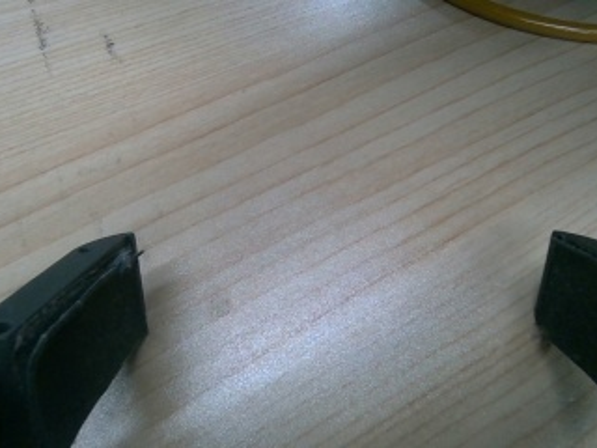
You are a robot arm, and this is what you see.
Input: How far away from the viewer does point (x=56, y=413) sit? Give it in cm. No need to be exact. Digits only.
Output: 6
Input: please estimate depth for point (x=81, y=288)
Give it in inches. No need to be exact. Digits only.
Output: 3
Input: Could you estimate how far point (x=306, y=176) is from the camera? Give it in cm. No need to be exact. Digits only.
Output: 15
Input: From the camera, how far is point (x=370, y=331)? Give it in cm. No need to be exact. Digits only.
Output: 13
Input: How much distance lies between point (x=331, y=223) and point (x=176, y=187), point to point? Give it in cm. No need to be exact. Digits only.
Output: 6
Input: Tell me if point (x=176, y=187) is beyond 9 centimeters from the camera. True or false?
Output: True.
